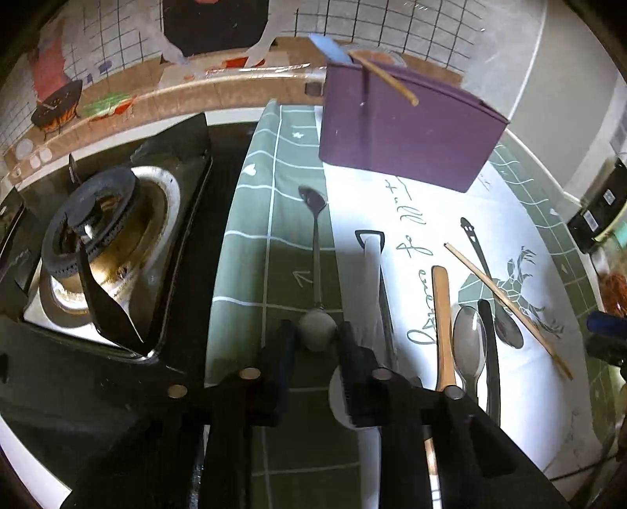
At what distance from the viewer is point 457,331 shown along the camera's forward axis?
14.3 centimetres

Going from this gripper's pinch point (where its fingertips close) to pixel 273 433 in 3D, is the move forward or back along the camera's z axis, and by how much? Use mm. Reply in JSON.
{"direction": "back", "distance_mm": 32}

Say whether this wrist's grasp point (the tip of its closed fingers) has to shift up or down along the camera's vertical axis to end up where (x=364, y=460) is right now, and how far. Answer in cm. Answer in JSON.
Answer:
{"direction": "down", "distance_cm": 7.2}

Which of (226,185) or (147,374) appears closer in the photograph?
(147,374)

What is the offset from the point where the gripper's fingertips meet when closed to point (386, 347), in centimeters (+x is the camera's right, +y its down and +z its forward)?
(4.4, 1.6, 0.5)

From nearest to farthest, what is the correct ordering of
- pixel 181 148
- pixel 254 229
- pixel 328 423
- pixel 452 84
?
pixel 328 423
pixel 254 229
pixel 181 148
pixel 452 84

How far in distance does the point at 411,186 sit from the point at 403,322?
0.479ft

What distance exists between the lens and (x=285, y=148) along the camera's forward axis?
225mm

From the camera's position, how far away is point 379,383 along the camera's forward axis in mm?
74

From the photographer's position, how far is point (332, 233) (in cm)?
17.9

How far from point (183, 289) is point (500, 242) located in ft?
0.944

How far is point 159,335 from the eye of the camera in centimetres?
11.7

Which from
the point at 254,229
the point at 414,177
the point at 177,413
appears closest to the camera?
the point at 177,413

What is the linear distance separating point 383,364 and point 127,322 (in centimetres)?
15.1

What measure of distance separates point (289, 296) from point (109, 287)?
135mm

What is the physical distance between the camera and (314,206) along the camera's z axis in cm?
19.0

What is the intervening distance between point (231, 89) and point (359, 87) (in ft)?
0.772

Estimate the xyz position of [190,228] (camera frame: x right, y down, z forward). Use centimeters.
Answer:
(-9.3, -2.8, 16.2)

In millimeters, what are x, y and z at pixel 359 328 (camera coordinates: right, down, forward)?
(28, 39, 141)

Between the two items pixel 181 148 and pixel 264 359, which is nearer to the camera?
pixel 264 359

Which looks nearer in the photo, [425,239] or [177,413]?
[177,413]

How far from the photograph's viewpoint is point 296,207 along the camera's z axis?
0.182m

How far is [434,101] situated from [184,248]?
0.759ft

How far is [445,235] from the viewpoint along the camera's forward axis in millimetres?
191

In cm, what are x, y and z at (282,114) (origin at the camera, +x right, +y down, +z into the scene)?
(-4.4, -20.4, 27.9)

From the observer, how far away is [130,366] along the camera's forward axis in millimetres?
105

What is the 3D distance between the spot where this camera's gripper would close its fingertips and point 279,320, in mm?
20
